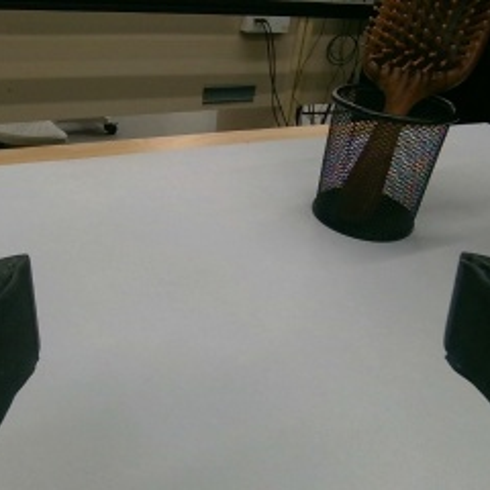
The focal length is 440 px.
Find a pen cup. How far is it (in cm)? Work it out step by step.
Position in the image: (382, 148)
Edges: (369, 240), (392, 118)
Size in pixels = sqrt((392 - 369)^2 + (240 - 118)^2) = 124 px
Actual size ≈ 9.3 cm
Depth = focal length * actual size / size in pixels = 440 * 9.3 / 124 = 33.0 cm
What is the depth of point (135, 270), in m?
0.289
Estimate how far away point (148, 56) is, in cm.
142.4
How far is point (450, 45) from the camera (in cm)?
30.8
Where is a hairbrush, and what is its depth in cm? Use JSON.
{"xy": [427, 35], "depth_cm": 31.2}
